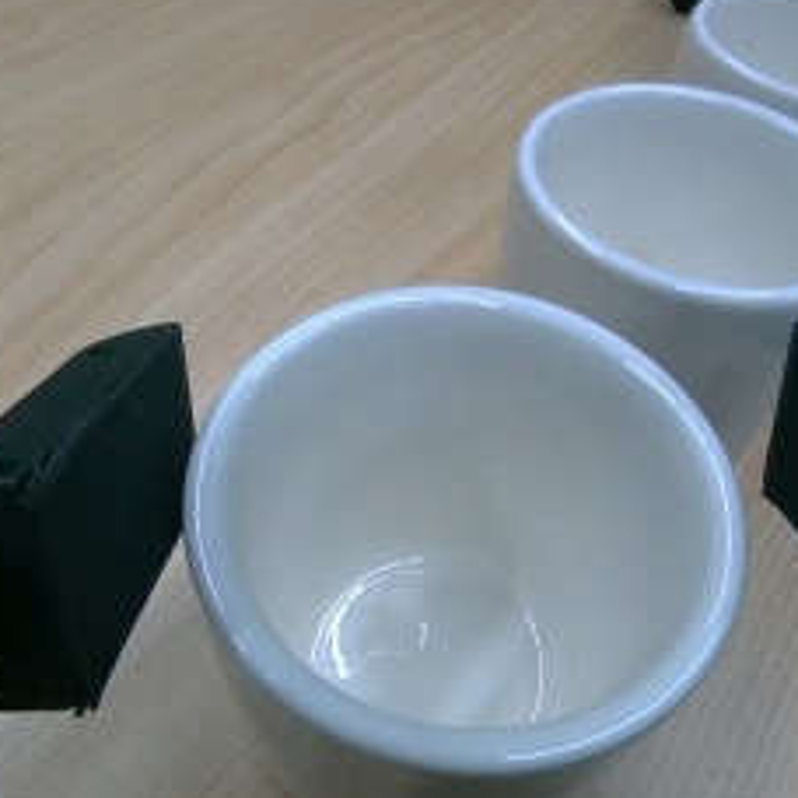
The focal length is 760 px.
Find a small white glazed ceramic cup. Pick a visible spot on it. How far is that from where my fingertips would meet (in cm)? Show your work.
Where the fingertips would meet: pixel (471, 366), depth ≈ 10.8 cm
Small white glazed ceramic cup: pixel (467, 547), depth ≈ 14.3 cm
Forward = object depth − fingertip depth = 14.3 − 10.8 = 3.5 cm
Right of the fingertips ≈ 0.1 cm
Down from the fingertips ≈ 3.2 cm
Distance = √(forward² + right² + down²) = √(3.5² + 0.1² + 3.2²) = 4.7 cm
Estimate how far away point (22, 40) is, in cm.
28.4
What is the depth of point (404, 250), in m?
0.225
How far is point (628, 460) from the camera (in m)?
0.107
